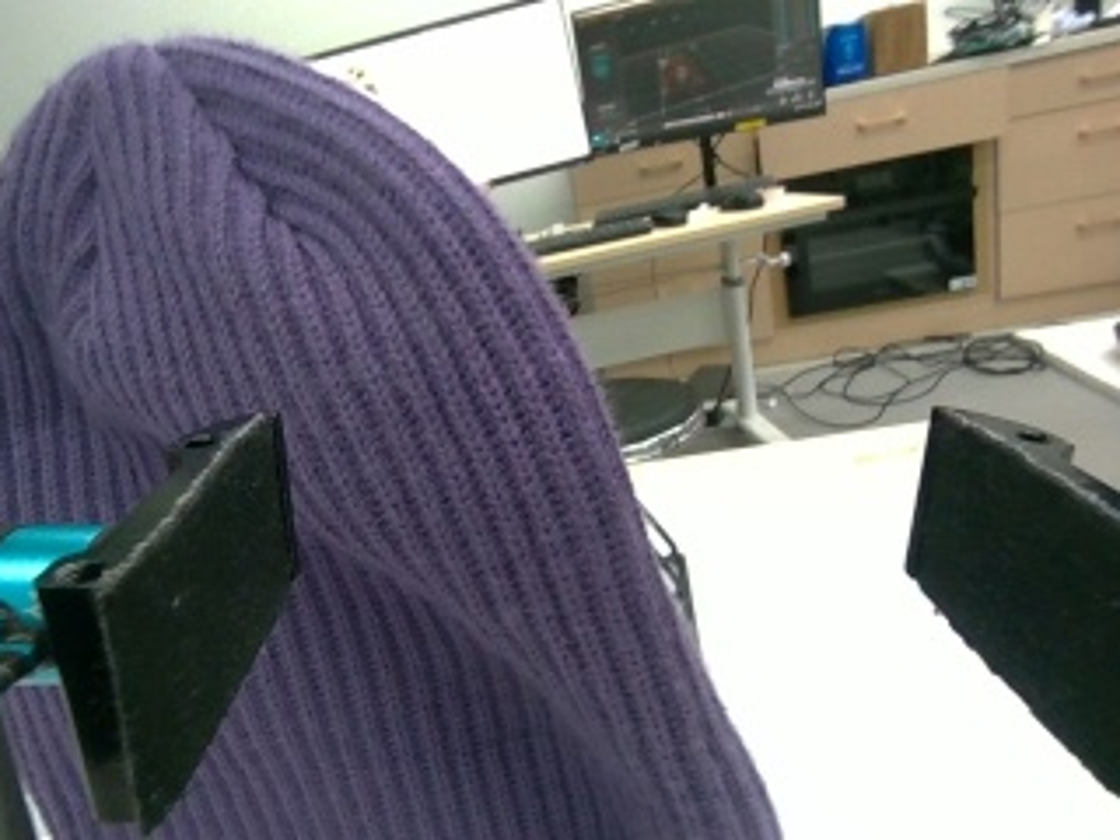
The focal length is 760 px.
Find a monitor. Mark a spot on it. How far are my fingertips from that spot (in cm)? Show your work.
Where the fingertips would meet: pixel (581, 463), depth ~ 11.2 cm
Monitor: pixel (698, 68), depth ~ 173.8 cm
Ahead = object depth - fingertip depth = 173.8 - 11.2 = 162.6 cm
Right of the fingertips ~ 39.6 cm
Down from the fingertips ~ -80.9 cm
Straight-line distance = sqrt(ahead**2 + right**2 + down**2) = sqrt(162.6**2 + 39.6**2 + (-80.9)**2) = 185.9 cm
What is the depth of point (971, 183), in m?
2.405
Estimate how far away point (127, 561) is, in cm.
6.7
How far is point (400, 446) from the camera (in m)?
0.141
